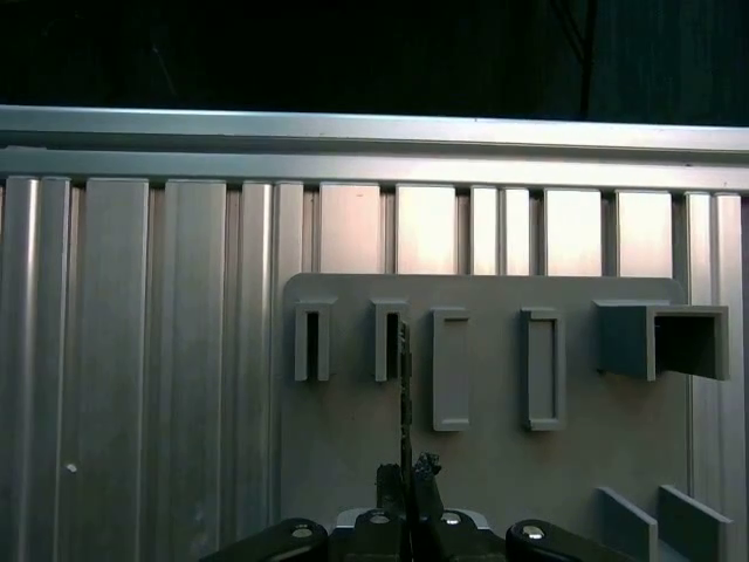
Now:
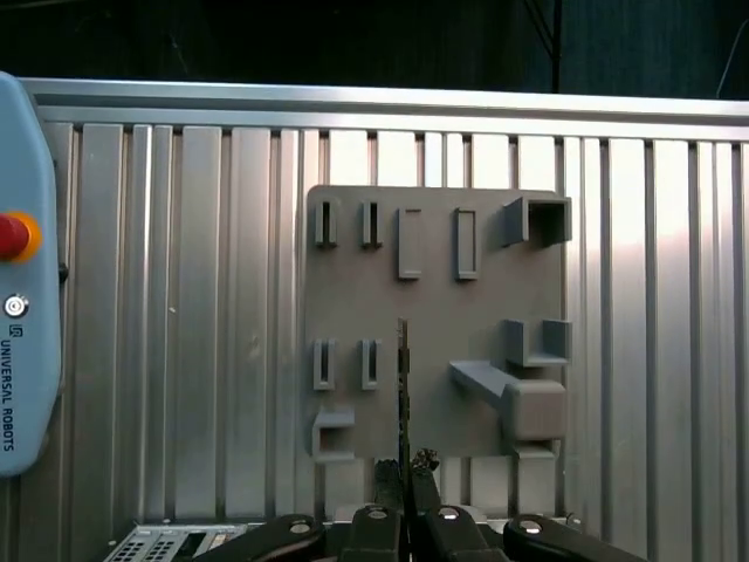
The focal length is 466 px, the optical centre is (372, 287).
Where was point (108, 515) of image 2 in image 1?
out of view
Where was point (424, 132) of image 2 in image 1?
[469, 186]
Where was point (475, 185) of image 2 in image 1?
[550, 268]
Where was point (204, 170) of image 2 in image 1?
[120, 248]
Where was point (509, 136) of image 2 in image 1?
[602, 190]
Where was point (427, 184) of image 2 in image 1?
[475, 268]
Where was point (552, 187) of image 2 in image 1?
[669, 270]
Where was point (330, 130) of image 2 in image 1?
[322, 183]
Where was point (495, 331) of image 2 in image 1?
[582, 507]
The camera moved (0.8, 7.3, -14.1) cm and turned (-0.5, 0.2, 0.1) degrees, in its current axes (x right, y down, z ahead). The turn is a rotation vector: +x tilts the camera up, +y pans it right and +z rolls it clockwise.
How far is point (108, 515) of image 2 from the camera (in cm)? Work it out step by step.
In image 1: out of view, so can't triangulate
Depth by eye ≈ 36.0 cm
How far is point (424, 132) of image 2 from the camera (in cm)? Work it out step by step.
In image 1: (469, 186)
Lens distortion: small
Corrected for the turn = (469, 186) rotated by (0.5, -0.2, -0.1) degrees = (467, 182)
Parallax in y = 182 - 132 = 50 px
Pixels from centre = 182 - 287 = -105 px
Depth = (focal length × move down - pixels from centre × move ahead) / parallax = (466 × 7.3 - (-105) × (-14.1)) / 50 = (3401.8 - 1480.5) / 50 = 1921.3 / 50 = 38.4 cm
